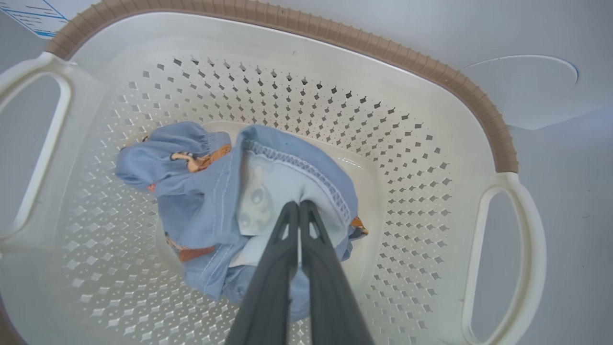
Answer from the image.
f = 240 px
The vector from the basket at pixel (296, 29) to the surface at (296, 91) has a length of 2.1 in.
The basket at pixel (296, 29) sits 5.7 in from the camera.
From the camera's viewpoint, the closer of the surface at (96, 295) and the surface at (549, 288) is the surface at (96, 295).
In this image, the depth of the surface at (457, 197) is roughly 6.5 in.
Out of the surface at (466, 259) and the surface at (133, 241), the one further from the camera is the surface at (133, 241).
Seen from the camera, the surface at (296, 91) lies at a depth of 7.6 in.
The distance from the camera to the surface at (168, 186) comes out to 6.4 in.
